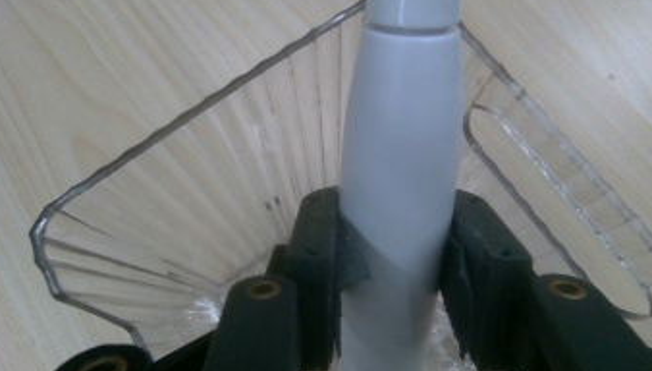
What's the depth to the point near x=396, y=201 in inches?
Answer: 3.2
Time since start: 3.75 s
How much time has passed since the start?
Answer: 3.75 seconds have passed since the start.
camera to pixel x=26, y=302 distance pls
(Unit: inches)
Answer: 6.9
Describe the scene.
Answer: A dark gripper holds a smooth, pale grey or white cylindrical object between its two jaws. Behind it, a clear, ridged container with an elongated opening on its right side rests on a light wood-look surface.
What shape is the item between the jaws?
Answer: It is roughly cylindrical, narrowing towards the top.
Find the difference in distance from the camera, pixel x=353, y=335 versus pixel x=510, y=246. (Unit: inches)
Answer: 0.8
Can you measure the point near x=396, y=201 to pixel x=647, y=116 in inches?
Answer: 7.9
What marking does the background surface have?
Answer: It has a light wood-grain pattern.
